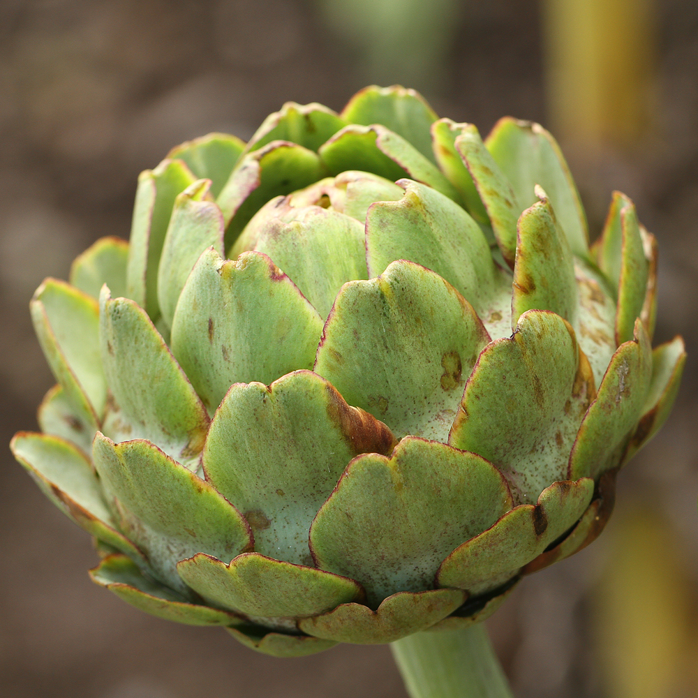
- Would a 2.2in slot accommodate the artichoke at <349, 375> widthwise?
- No
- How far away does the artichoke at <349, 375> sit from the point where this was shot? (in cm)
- The distance between the lens and the artichoke at <349, 375> is 18.0cm.
